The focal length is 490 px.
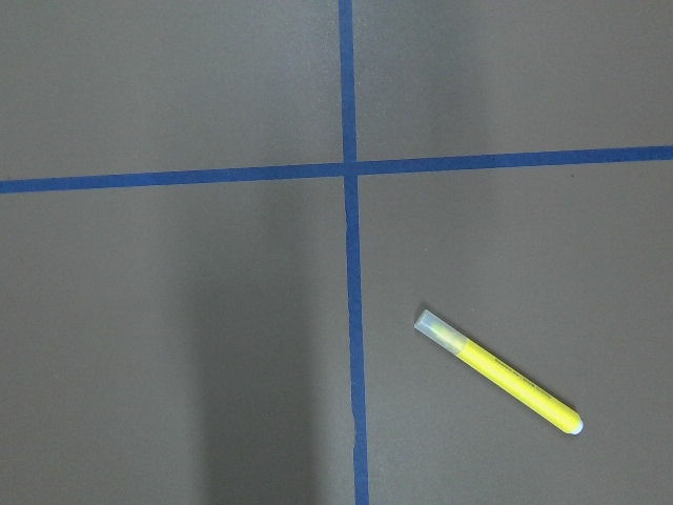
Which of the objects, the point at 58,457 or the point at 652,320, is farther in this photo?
the point at 58,457

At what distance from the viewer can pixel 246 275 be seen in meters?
0.37

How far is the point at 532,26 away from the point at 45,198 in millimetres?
391

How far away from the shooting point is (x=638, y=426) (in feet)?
1.13

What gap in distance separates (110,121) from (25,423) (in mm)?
244

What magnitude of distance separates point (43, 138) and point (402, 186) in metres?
0.28

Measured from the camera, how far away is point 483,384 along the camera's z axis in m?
0.35

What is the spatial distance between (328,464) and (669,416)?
0.808 ft

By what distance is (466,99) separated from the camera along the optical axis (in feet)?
1.17

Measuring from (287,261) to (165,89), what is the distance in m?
0.16

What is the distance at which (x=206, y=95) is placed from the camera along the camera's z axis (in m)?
0.37

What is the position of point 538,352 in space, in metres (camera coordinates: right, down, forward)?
(0.146, 0.074, 0.350)

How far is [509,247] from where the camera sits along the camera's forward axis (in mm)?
353

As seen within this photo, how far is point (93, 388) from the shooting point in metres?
0.37

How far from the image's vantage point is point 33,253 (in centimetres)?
37.7

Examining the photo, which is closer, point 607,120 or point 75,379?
point 607,120

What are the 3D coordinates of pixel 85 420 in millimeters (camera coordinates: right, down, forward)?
(-193, 130, 372)

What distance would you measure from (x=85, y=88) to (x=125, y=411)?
0.25 m

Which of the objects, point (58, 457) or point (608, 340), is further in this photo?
point (58, 457)

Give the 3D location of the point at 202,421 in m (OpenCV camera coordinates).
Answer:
(-0.101, 0.129, 0.366)

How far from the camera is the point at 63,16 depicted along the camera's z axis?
379 mm
